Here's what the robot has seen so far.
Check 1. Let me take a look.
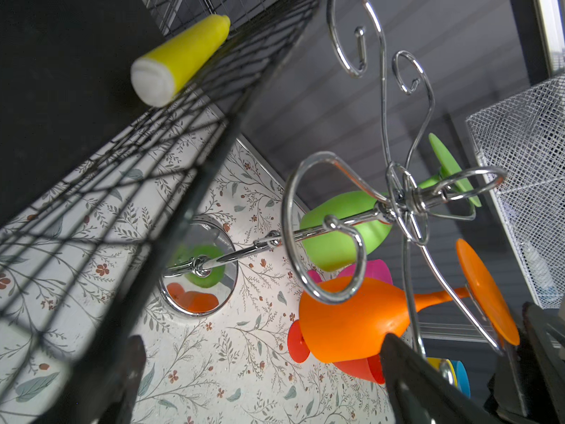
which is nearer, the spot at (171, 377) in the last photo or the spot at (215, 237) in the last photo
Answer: the spot at (171, 377) in the last photo
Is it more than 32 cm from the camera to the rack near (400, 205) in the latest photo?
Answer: no
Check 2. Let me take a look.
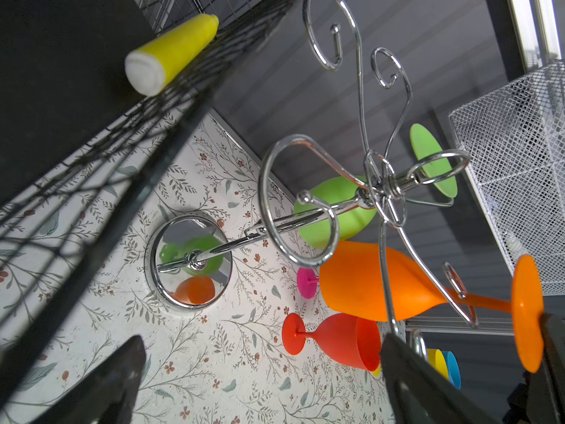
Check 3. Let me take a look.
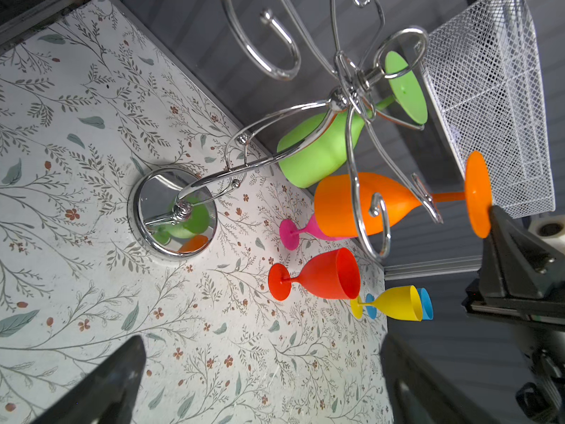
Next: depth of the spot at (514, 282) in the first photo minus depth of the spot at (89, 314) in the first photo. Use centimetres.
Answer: about 38.8 cm
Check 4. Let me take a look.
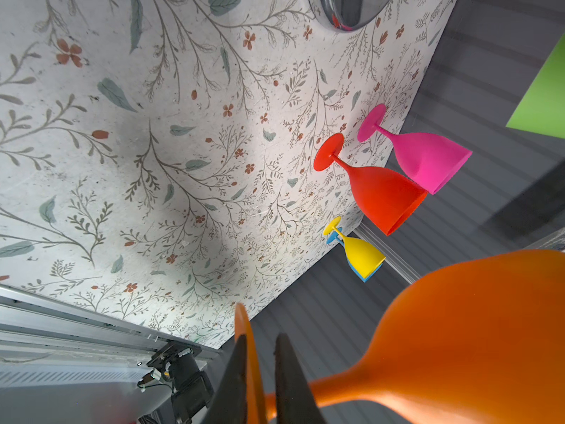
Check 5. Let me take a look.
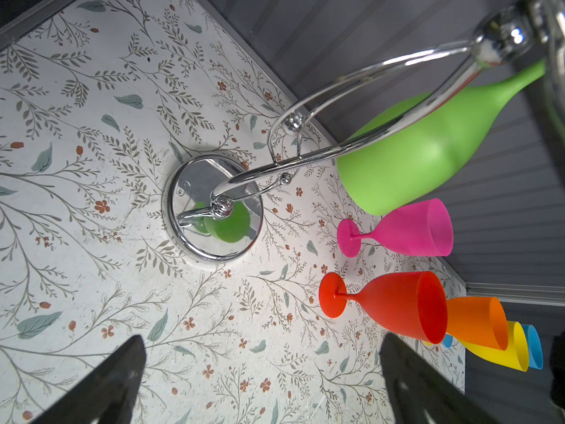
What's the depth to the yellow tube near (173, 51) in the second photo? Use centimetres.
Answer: about 10.3 cm
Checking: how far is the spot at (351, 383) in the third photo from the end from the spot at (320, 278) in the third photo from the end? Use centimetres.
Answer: about 38.6 cm
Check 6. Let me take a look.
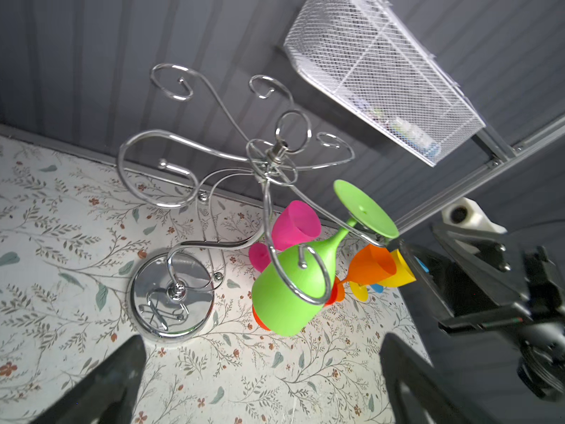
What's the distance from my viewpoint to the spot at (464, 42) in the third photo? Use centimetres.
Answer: about 36.7 cm
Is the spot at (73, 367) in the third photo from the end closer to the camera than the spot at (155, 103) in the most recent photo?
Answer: yes
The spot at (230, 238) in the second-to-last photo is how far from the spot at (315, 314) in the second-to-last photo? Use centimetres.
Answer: about 20.6 cm
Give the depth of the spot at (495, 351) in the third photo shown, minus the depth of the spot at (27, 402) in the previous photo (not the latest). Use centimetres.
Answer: 55.2 cm
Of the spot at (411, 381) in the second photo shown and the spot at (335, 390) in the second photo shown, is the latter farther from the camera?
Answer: yes
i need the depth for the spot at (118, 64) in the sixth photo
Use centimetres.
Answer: about 37.8 cm
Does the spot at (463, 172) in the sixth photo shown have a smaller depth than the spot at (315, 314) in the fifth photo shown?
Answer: no
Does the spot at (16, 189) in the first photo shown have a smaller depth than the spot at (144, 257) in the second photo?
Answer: yes
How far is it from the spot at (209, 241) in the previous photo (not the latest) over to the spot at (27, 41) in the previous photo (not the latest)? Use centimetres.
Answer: about 29.0 cm
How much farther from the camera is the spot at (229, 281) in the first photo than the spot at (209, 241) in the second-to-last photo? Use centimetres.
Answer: 7.7 cm
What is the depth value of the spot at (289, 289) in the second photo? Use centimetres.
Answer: about 54.0 cm
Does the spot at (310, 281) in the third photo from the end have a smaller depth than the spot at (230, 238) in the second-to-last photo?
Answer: no
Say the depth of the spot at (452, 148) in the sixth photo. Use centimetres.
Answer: about 50.7 cm
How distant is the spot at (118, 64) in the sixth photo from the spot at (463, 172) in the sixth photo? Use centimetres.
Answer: about 96.9 cm
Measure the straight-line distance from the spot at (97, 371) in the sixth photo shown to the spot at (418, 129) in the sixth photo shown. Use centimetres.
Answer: about 51.6 cm
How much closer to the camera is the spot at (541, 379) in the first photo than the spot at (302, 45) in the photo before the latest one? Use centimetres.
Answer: 22.1 cm
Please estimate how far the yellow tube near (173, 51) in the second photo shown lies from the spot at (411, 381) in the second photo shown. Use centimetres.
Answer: about 15.1 cm
